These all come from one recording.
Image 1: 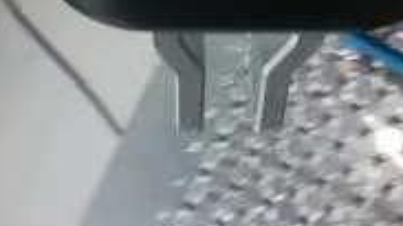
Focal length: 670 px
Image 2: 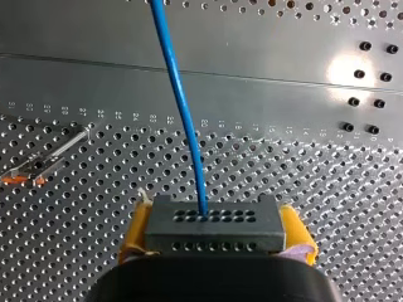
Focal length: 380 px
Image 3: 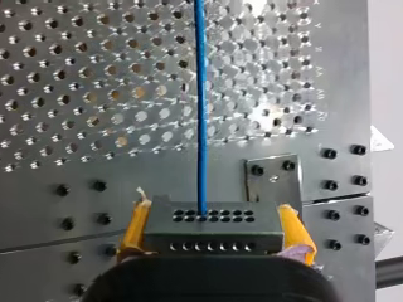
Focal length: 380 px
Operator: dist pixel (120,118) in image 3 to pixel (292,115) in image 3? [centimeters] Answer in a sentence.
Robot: My estimate is 15.4 cm.
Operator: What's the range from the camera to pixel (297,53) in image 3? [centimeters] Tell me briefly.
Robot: Maybe 34.1 cm.
